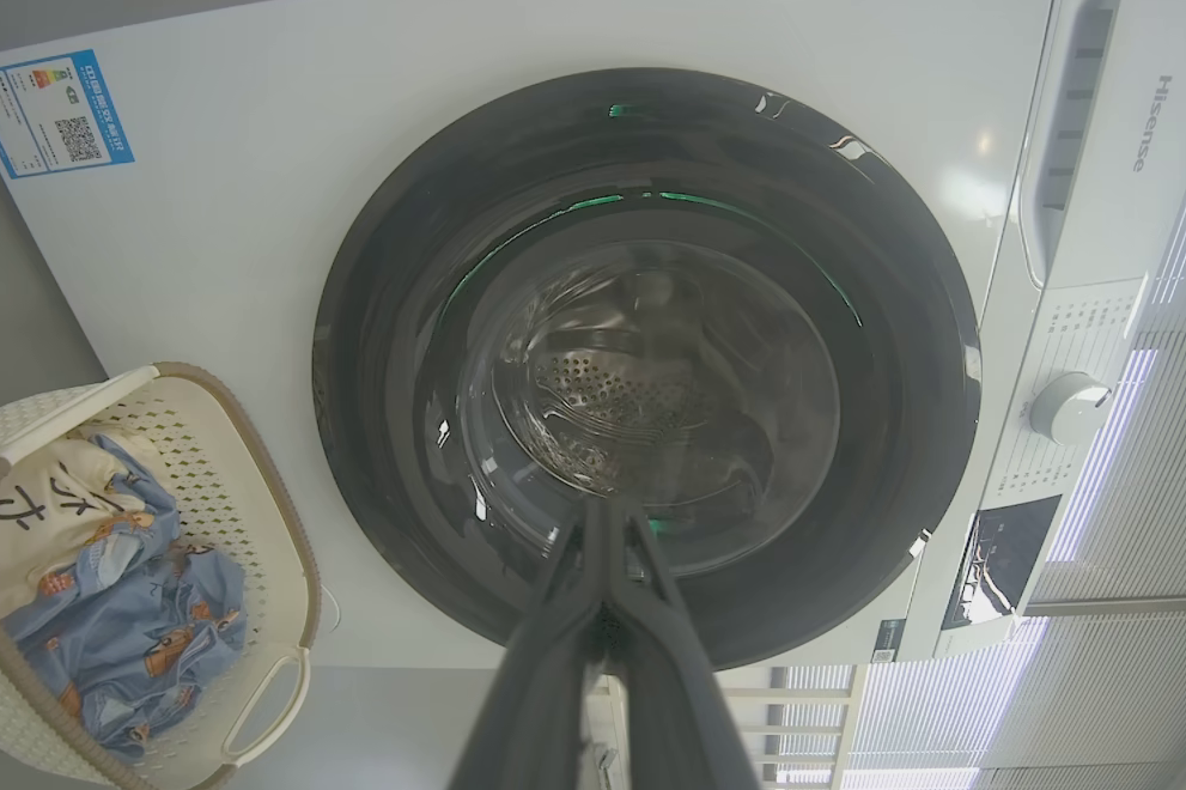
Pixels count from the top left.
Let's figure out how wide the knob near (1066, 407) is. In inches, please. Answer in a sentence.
Width-wise, the knob near (1066, 407) comes in at 2.0 in.

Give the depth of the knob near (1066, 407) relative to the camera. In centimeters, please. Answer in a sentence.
The distance between the lens and the knob near (1066, 407) is 43.6 cm.

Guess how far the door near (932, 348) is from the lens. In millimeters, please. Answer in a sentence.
The distance from the camera to the door near (932, 348) is 389 mm.

